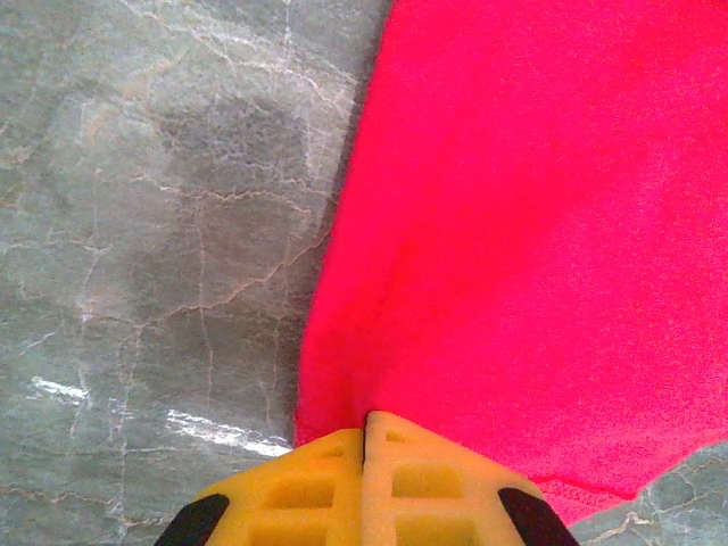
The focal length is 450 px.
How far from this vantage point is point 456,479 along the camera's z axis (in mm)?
69

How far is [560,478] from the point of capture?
142mm

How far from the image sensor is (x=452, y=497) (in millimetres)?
70

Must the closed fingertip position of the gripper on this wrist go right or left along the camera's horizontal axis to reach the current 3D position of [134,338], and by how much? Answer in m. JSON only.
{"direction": "left", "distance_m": 0.054}

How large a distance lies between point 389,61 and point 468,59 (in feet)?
0.064

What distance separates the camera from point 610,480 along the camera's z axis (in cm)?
14.8

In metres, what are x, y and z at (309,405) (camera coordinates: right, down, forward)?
(-0.013, 0.034, 0.116)

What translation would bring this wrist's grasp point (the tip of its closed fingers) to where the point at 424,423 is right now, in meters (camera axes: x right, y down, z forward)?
(0.017, 0.007, 0.031)

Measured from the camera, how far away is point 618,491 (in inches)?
5.90

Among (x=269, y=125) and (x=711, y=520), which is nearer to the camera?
(x=269, y=125)

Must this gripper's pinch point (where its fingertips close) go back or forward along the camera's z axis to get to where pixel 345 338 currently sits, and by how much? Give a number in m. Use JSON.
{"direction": "forward", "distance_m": 0.022}

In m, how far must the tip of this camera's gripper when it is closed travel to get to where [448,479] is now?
0.027

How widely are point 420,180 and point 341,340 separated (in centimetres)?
4.5

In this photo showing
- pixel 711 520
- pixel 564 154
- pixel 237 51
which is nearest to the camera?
pixel 237 51

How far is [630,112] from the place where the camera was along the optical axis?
117 mm

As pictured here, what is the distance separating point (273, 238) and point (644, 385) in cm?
12.0

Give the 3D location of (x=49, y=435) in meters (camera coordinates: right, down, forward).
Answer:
(-0.074, 0.038, 0.105)

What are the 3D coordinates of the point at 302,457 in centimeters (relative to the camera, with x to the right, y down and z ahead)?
(-1.0, 3.1, 7.5)

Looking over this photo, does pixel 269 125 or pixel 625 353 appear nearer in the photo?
pixel 269 125

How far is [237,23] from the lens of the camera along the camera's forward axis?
0.309 ft

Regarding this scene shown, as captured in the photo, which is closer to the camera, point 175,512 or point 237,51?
point 237,51

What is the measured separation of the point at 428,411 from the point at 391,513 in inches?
2.65

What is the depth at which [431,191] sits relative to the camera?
0.367ft

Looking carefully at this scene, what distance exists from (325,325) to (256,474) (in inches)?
1.88

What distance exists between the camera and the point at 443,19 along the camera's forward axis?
0.333 ft

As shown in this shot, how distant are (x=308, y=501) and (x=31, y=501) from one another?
0.269ft

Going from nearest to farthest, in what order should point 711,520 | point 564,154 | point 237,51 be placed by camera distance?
1. point 237,51
2. point 564,154
3. point 711,520
